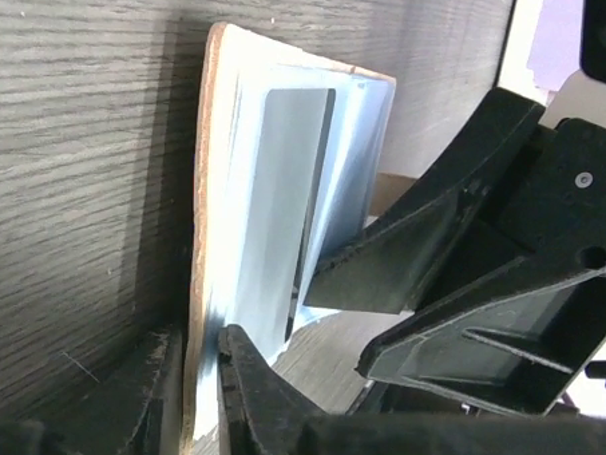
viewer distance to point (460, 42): 39.3 cm
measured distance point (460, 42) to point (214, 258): 30.6 cm
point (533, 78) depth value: 58.5 cm
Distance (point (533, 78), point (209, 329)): 52.4 cm
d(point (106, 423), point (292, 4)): 12.5 cm
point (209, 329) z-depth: 14.4 cm
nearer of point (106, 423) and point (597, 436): point (597, 436)
